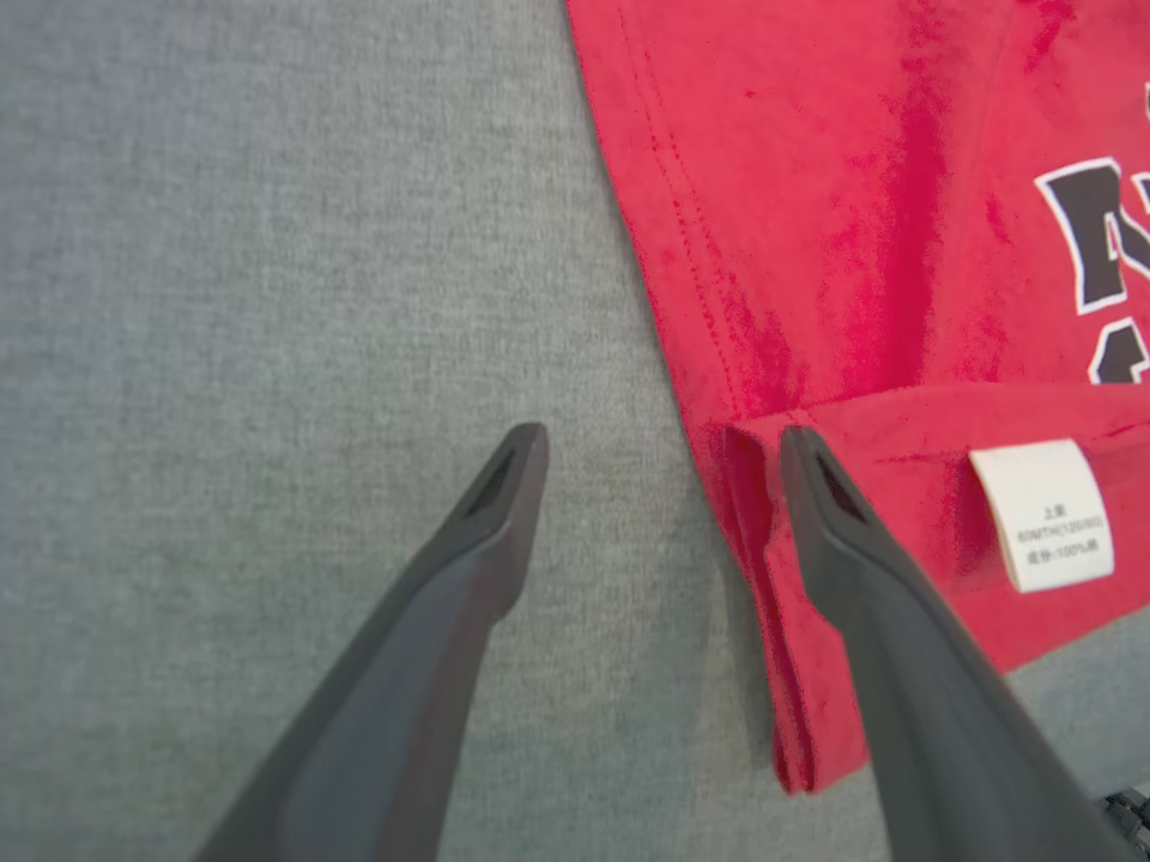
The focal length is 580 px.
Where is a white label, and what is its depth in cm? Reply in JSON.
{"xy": [1035, 477], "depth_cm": 13.1}
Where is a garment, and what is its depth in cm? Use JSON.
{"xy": [987, 205], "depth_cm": 16.4}
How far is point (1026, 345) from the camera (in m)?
0.16
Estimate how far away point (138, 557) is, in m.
0.10
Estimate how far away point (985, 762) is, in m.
0.06
